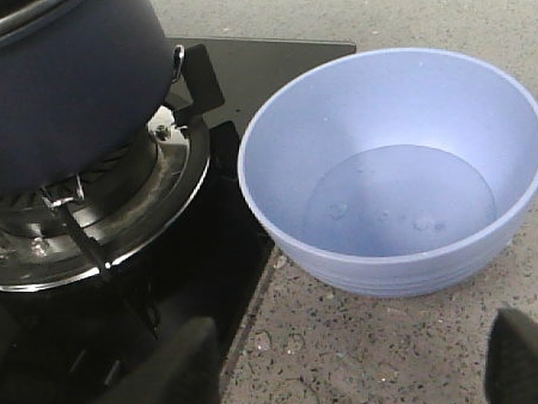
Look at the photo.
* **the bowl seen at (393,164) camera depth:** 347 mm
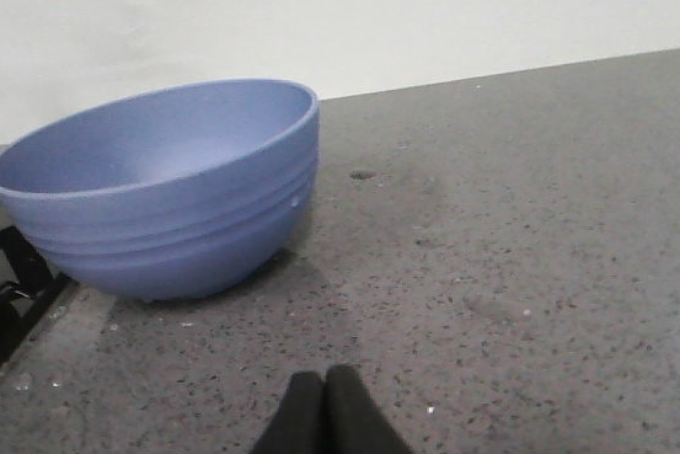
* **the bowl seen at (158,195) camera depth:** 212 mm
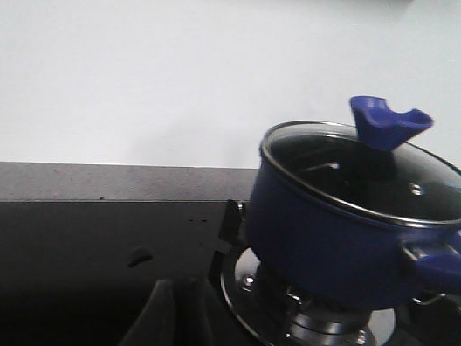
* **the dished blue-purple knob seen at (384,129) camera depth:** 314 mm
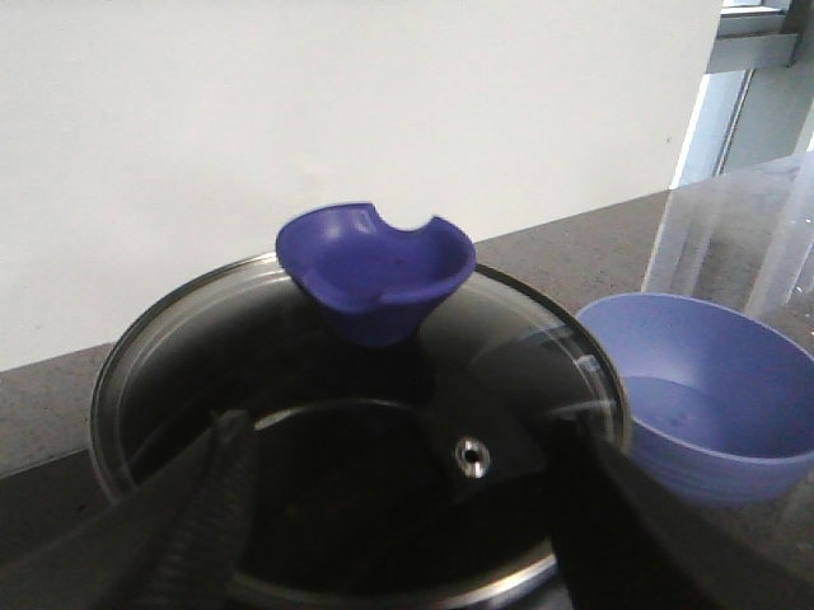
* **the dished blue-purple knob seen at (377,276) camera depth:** 206 mm
